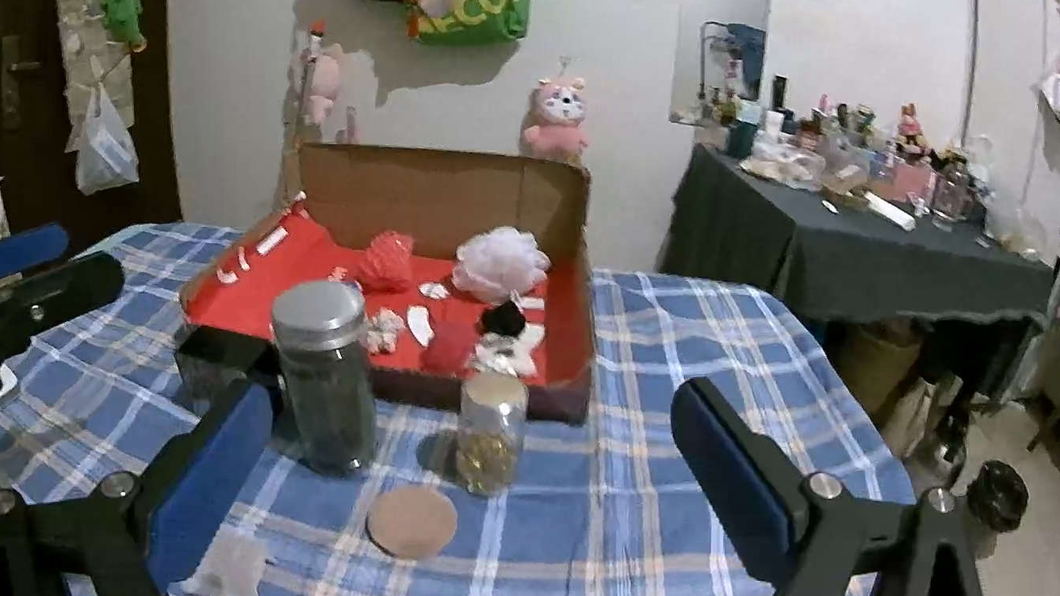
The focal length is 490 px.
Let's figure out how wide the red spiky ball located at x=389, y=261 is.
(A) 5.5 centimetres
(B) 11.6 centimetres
A
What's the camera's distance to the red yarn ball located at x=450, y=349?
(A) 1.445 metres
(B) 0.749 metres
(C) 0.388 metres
C
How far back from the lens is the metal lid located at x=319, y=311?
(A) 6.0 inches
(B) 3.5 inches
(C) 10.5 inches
C
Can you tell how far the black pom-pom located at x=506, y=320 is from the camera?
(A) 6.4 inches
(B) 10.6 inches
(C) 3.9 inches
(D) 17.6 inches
D
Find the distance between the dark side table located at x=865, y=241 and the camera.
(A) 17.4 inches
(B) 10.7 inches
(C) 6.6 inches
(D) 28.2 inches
D
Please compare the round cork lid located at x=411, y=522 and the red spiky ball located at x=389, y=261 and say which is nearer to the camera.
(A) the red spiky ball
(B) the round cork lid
B
